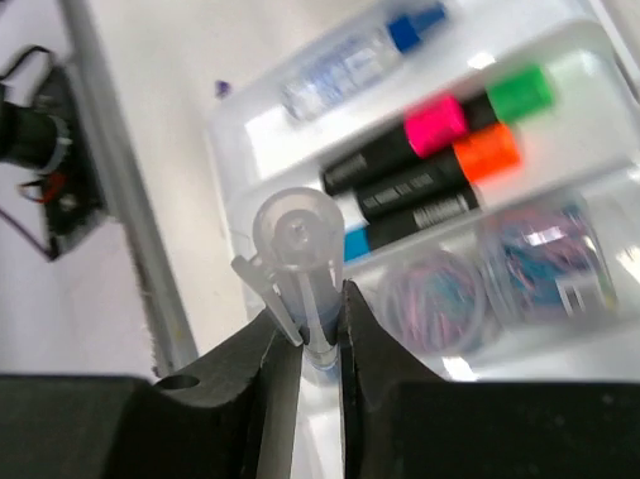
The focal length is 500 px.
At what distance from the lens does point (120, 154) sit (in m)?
0.507

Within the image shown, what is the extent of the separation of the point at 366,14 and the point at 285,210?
0.882ft

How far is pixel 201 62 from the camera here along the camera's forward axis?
462mm

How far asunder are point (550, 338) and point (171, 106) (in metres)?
0.384

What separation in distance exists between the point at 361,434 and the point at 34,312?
1.930ft

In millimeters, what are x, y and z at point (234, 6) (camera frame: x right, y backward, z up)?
(-77, -450, 211)

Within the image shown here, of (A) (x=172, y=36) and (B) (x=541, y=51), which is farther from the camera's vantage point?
(A) (x=172, y=36)

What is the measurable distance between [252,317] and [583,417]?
1.172ft

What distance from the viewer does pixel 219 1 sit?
46.3 cm

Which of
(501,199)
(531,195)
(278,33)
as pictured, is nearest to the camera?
(531,195)

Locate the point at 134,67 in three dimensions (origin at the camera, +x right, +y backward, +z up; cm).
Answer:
(-19.1, -51.6, 17.7)

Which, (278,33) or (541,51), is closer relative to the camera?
(541,51)

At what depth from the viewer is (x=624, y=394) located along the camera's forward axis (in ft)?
0.106

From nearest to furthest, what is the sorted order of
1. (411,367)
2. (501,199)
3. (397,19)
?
(411,367) < (501,199) < (397,19)

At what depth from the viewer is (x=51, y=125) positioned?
528 mm

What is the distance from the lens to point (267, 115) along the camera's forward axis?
405 millimetres

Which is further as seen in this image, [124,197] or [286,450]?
[124,197]

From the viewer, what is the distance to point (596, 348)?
255mm

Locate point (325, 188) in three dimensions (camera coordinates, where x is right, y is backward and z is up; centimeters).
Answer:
(0.4, -34.2, 3.5)

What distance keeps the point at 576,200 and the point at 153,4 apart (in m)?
0.466

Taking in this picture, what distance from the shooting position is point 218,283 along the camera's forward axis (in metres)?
0.409

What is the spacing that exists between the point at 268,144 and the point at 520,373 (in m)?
0.250

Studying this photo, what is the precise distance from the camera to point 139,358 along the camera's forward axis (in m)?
0.441
